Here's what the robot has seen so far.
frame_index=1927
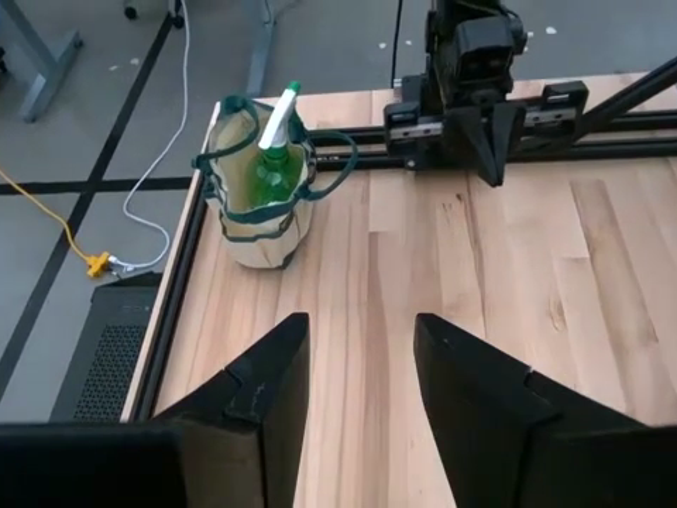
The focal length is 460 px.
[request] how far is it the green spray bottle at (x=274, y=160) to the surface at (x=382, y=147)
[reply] approximately 0.20 m
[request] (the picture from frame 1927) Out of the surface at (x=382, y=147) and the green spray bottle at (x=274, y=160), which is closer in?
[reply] the green spray bottle at (x=274, y=160)
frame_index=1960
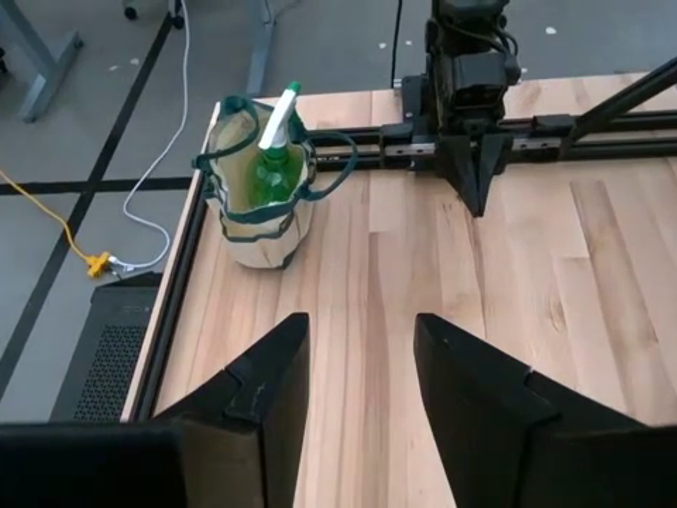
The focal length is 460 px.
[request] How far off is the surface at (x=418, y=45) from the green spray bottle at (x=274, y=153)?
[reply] approximately 1.97 m
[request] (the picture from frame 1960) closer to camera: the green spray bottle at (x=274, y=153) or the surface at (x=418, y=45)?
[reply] the green spray bottle at (x=274, y=153)
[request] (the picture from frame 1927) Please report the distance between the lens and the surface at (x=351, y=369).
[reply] approximately 0.53 m
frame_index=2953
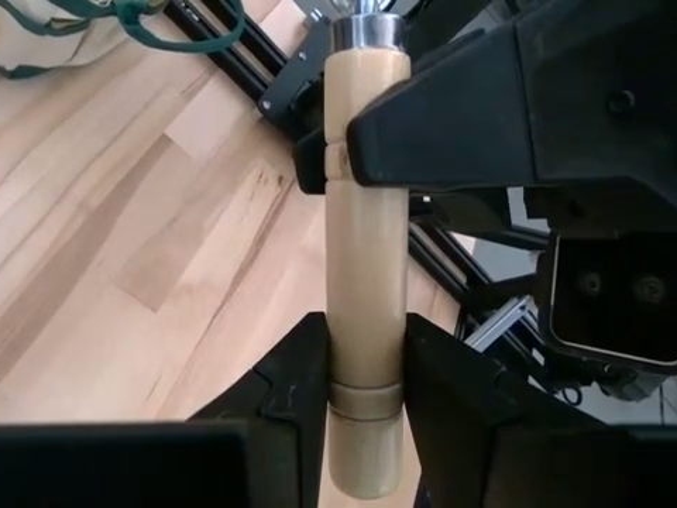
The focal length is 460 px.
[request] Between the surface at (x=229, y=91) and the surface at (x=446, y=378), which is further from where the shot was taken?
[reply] the surface at (x=229, y=91)
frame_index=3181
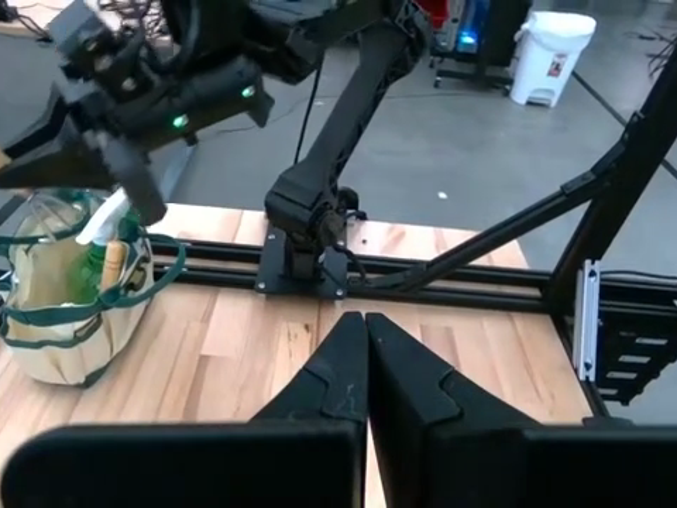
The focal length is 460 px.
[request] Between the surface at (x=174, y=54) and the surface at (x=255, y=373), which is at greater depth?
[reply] the surface at (x=255, y=373)
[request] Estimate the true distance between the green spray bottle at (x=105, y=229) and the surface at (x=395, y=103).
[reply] approximately 3.16 m
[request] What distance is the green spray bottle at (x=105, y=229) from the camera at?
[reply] approximately 0.48 m
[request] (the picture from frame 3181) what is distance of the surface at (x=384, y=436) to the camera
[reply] approximately 0.08 m
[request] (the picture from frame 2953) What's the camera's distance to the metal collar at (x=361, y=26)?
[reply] approximately 0.08 m
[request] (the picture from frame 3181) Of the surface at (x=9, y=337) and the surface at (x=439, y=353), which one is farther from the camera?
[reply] the surface at (x=439, y=353)
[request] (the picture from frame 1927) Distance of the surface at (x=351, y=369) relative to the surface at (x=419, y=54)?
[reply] approximately 2.04 m
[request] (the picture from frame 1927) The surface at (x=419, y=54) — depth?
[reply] approximately 2.22 m
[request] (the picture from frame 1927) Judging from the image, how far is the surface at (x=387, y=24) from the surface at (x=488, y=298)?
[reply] approximately 2.22 m
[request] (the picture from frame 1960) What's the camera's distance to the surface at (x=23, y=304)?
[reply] approximately 1.67 m
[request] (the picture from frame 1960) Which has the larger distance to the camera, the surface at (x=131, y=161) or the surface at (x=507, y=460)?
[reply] the surface at (x=131, y=161)
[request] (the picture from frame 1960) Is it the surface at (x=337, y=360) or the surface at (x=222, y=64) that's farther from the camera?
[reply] the surface at (x=222, y=64)
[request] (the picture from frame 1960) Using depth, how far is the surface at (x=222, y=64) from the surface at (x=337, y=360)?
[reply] approximately 2.25 m
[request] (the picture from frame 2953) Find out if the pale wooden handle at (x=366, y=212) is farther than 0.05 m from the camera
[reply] yes
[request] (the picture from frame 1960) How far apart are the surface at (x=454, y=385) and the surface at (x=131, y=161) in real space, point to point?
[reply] approximately 2.24 m
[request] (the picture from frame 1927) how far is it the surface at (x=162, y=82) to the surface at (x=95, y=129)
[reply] approximately 0.43 m
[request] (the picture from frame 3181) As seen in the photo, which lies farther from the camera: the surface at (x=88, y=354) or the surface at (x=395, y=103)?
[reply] the surface at (x=395, y=103)
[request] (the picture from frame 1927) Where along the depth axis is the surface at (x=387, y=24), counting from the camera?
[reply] approximately 2.39 m
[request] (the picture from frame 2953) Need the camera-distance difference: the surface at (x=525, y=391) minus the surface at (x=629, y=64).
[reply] approximately -0.03 m
